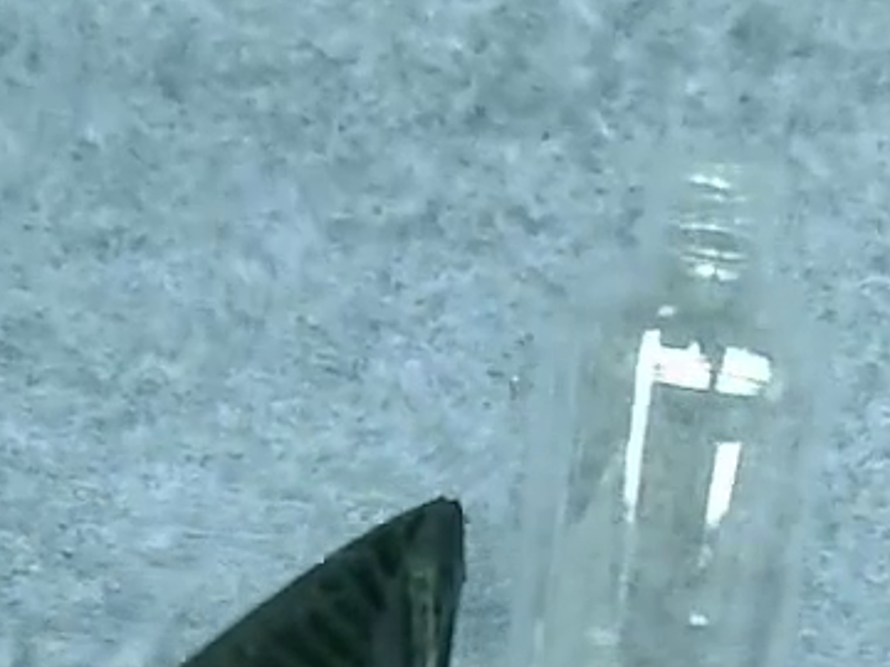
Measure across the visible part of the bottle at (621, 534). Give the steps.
True span ≈ 4.7 cm
Opposite edges: (522, 526), (806, 550)
Span in the image = √((806 − 522)² + (550 − 526)²) = 285 px
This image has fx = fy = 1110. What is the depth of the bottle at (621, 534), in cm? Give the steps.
Distance from the camera = focal length × true span / span in the image = 1110 × 4.7 / 285 = 18.3 cm
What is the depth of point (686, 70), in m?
0.158
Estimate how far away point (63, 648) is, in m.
0.188
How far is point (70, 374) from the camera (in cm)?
17.2
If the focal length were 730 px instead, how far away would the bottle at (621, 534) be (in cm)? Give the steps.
Distance from the camera = focal length × true span / span in the image = 730 × 4.7 / 285 = 12.0 cm
